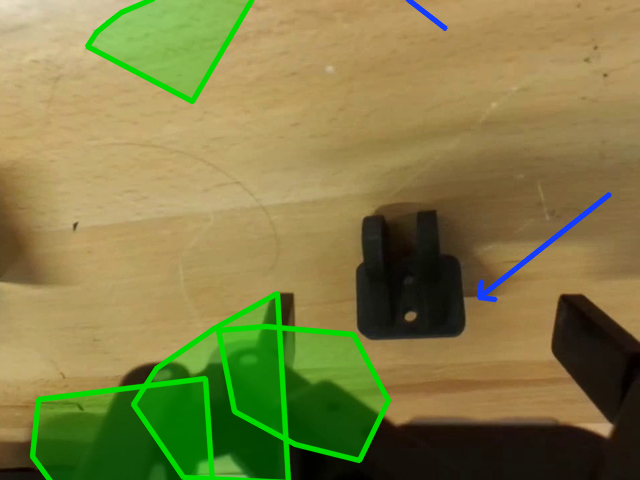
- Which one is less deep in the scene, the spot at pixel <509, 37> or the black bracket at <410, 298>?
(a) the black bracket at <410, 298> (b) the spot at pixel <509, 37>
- b
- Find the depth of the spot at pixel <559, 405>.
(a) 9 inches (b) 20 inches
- a
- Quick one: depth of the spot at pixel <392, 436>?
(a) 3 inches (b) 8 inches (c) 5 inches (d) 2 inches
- a
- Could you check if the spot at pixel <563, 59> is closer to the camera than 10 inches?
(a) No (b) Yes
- b
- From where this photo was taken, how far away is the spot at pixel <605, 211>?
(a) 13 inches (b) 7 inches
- b
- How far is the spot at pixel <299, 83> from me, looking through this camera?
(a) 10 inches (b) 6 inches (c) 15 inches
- b
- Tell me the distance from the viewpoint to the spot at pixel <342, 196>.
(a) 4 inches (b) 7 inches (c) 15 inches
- b
